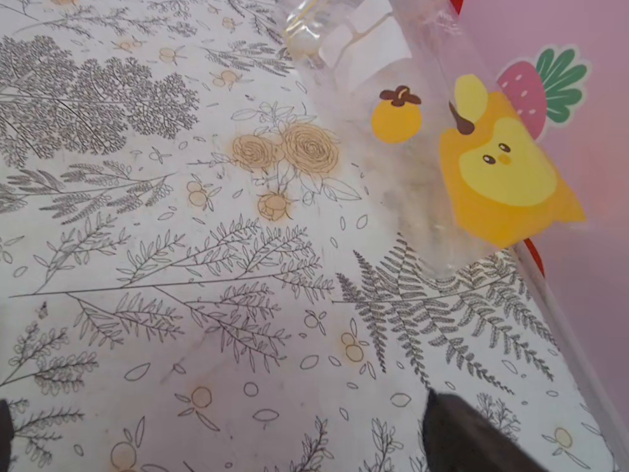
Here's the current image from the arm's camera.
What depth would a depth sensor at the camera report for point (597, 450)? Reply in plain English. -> Close to 260 millimeters.
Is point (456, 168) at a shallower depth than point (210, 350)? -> no
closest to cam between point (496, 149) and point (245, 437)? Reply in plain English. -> Point (245, 437) is closer.
